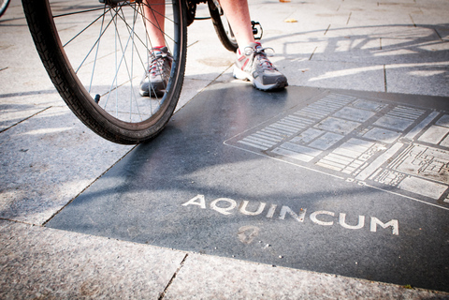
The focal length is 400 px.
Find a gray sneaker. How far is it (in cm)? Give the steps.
Location: (258, 68)
Edges: (237, 51), (282, 87)
Span in the image = √((282 − 237)² + (87 − 51)²) = 58 px
Physical span ≈ 21.1 cm
Distance from the camera = focal length × physical span ÷ span in the image = 400 × 21.1 ÷ 58 = 145.5 cm
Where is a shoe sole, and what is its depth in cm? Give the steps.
Location: (255, 82)
Edges: (233, 73), (287, 85)
Span in the image = √((287 − 233)² + (85 − 73)²) = 55 px
Physical span ≈ 20.9 cm
Distance from the camera = focal length × physical span ÷ span in the image = 400 × 20.9 ÷ 55 = 152.0 cm
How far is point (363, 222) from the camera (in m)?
0.862
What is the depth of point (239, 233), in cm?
84.5
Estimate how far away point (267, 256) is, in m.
0.805
